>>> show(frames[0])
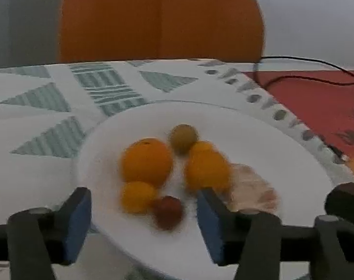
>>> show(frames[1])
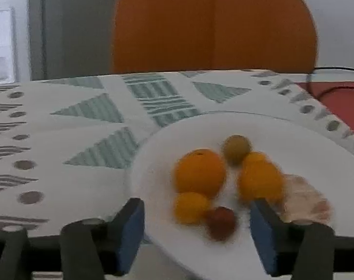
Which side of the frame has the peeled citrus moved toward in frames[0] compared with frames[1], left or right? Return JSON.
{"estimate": "left"}
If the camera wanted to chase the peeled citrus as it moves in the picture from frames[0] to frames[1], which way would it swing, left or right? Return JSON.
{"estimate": "right"}
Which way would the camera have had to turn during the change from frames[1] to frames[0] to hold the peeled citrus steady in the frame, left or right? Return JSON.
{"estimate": "left"}
